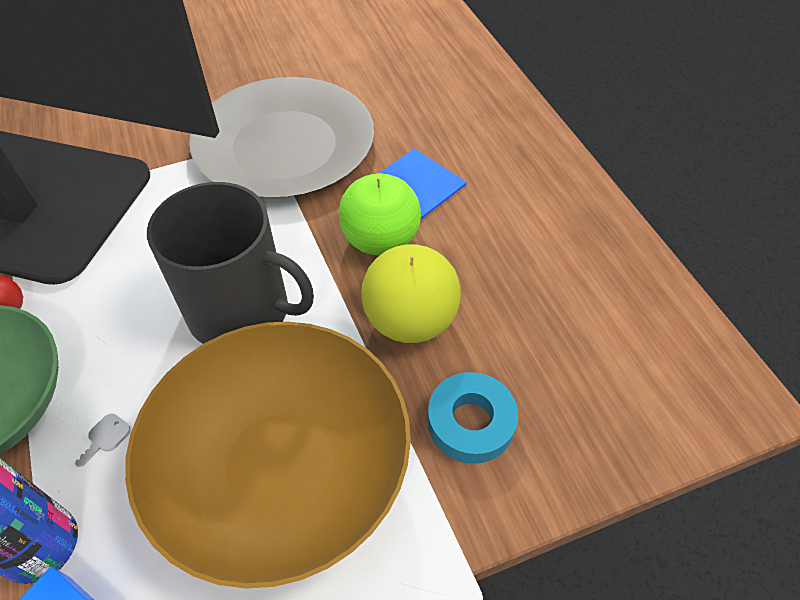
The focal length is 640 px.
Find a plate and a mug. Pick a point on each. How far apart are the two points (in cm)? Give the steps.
Plate: at (285, 136), depth: about 70.9 cm
Mug: at (216, 238), depth: about 56.1 cm
Offset in the image plane: about 13.1 cm
Depth offset = 70.9 - 56.1 = 14.8 cm
Total distance = sqrt(offset in the image plane^2 + depth offset^2) = sqrt(13.1^2 + 14.8^2) = 19.8 cm
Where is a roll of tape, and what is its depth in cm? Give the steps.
Pixel: (466, 439)
Edges: (466, 462), (478, 373)
Size in pixels = sqrt((478 - 466)^2 + (462 - 373)^2) = 90 px
Actual size: about 7.2 cm
Distance from the camera = focal length * actual size / size in pixels = 640 * 7.2 / 90 = 51.2 cm
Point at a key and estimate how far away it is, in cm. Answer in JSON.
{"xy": [105, 437], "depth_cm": 49.9}
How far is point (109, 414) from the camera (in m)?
0.510
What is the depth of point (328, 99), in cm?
73.3
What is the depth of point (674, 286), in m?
0.592
